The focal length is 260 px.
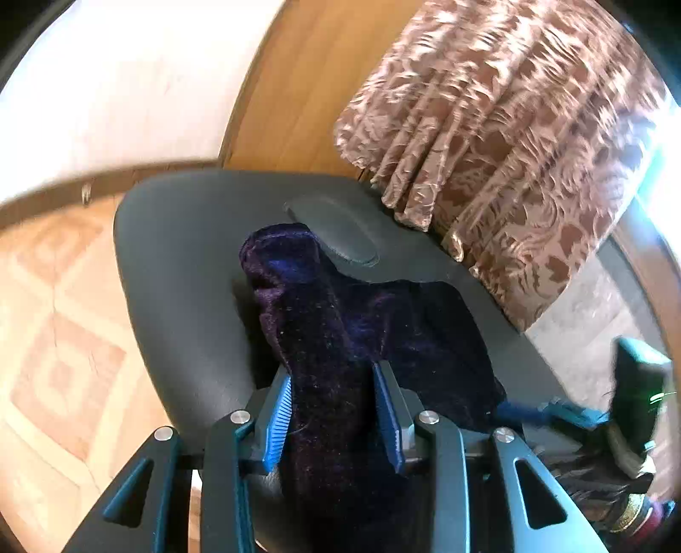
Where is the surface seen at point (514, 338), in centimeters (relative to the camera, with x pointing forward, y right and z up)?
(40.0, 32.9, -8.3)

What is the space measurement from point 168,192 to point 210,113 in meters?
0.96

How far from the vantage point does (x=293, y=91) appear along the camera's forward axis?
2.604 ft

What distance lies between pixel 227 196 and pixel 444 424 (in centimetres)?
34.2

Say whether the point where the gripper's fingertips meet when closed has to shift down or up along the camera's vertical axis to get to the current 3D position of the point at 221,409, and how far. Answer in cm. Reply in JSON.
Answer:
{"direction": "down", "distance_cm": 4.3}

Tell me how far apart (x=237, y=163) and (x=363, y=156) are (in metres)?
0.89

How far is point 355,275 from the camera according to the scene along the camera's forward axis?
0.31 meters

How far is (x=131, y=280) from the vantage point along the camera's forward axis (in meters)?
0.18

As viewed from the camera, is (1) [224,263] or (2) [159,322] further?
(1) [224,263]

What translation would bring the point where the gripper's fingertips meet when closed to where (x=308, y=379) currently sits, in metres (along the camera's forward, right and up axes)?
(-0.010, -0.013, -0.006)

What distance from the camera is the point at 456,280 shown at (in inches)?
16.70

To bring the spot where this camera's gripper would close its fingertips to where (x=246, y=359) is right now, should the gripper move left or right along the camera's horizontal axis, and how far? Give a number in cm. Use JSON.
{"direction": "left", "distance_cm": 6.8}

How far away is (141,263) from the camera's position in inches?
7.56

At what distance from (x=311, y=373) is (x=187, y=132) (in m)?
1.24

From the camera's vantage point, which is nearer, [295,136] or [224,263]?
[224,263]

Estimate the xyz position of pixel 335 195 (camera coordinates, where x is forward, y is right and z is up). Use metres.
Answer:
(0.440, -0.003, 0.173)

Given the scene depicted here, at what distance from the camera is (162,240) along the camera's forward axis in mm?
217

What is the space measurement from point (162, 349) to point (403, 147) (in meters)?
0.48

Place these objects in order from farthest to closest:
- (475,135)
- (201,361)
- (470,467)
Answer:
(475,135), (201,361), (470,467)

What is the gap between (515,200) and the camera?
13.95 inches

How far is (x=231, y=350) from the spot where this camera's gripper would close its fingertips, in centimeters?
9.5

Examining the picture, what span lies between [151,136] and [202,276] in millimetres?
1071

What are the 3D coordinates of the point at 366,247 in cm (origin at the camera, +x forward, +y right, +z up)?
(36.2, 4.2, 6.5)

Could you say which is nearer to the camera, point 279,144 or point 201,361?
point 201,361

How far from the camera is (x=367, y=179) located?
0.56 meters

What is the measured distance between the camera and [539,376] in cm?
35.9

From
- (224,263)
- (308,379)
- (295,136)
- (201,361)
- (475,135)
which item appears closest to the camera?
(308,379)
